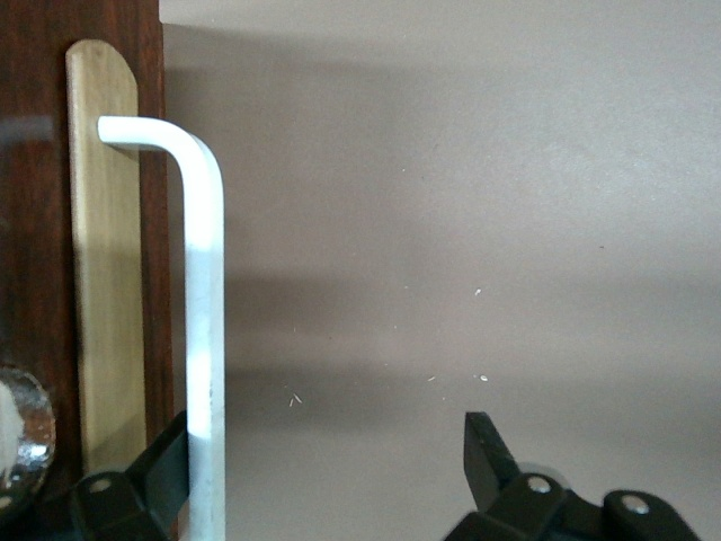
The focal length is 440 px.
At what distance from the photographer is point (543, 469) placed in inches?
10.81

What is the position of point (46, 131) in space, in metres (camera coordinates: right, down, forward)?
(-0.092, -0.042, 0.126)

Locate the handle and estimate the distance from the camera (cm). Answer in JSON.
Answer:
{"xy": [204, 283], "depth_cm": 12.6}

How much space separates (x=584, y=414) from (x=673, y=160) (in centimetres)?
16.0

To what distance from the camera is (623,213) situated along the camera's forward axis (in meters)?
0.256

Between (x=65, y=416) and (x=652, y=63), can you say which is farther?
(x=652, y=63)

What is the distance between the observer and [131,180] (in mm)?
148

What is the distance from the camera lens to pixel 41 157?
4.89 inches

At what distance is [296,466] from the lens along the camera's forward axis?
11.36 inches

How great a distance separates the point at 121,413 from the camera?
145 millimetres

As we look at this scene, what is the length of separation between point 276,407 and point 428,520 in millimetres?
124

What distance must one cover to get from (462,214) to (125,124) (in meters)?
0.186

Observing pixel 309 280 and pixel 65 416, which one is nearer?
pixel 65 416

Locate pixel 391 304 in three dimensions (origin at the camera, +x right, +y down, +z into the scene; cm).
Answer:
(1.7, 1.8, 27.2)

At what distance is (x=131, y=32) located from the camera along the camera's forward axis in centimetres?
15.4

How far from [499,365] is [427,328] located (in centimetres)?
5.0

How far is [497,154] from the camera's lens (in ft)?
0.846
